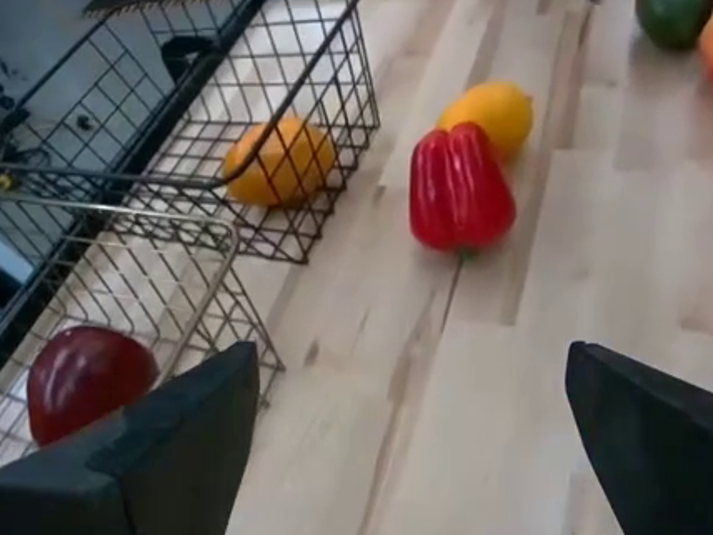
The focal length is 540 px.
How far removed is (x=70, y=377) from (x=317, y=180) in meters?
0.227

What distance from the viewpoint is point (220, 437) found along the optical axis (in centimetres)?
8.5

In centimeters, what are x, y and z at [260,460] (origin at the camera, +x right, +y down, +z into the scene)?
(-5.9, 11.9, 33.3)

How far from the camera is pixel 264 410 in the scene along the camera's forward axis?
35.3 cm

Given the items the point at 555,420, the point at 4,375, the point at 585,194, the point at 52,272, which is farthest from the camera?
the point at 52,272

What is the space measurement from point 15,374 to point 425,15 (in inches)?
20.40

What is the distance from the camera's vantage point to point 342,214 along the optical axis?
0.437 meters

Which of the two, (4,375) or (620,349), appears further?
(4,375)

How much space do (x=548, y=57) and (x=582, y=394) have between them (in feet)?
1.457

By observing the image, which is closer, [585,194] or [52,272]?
[585,194]

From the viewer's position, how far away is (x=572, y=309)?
326 mm

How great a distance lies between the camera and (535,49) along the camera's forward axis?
483mm

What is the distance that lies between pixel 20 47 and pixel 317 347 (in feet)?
12.262

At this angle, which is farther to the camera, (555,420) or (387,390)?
(387,390)

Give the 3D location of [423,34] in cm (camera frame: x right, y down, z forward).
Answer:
(6.9, -23.9, 55.1)

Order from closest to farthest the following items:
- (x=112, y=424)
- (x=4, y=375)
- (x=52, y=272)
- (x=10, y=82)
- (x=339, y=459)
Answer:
1. (x=112, y=424)
2. (x=339, y=459)
3. (x=4, y=375)
4. (x=52, y=272)
5. (x=10, y=82)

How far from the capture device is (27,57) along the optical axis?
3.103 m

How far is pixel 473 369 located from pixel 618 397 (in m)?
0.243

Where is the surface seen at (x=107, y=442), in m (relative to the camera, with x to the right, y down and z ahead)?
(-0.030, 0.021, 0.066)

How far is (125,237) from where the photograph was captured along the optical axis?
20.02 inches

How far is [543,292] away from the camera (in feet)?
1.114

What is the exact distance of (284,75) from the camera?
581mm

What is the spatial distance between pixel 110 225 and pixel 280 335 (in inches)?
9.55
